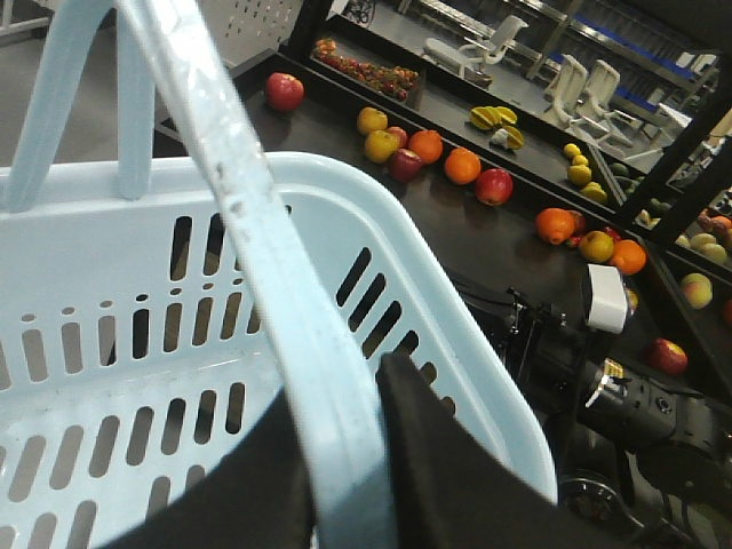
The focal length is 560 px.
- the orange near 463,166 measured width: 0.3 feet.
- object width the red apple near 494,183: 0.3 feet.
- the red apple near 494,183 distance from lens: 4.6 feet.
- Euclidean distance the red apple near 494,183 to the orange near 463,166: 0.3 feet.
